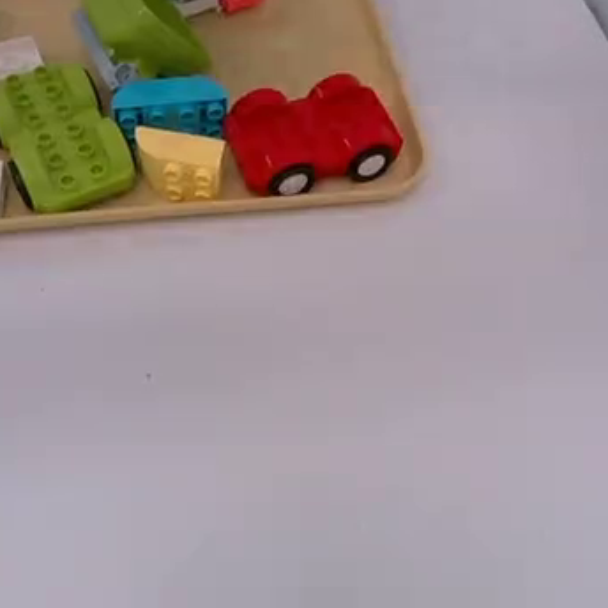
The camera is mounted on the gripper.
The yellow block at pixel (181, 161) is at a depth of 14.1 inches.
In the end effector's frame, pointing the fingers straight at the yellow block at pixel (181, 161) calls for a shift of 2.6 inches left and 1.1 inches down.
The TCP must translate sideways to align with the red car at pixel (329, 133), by 0.5 inches right.
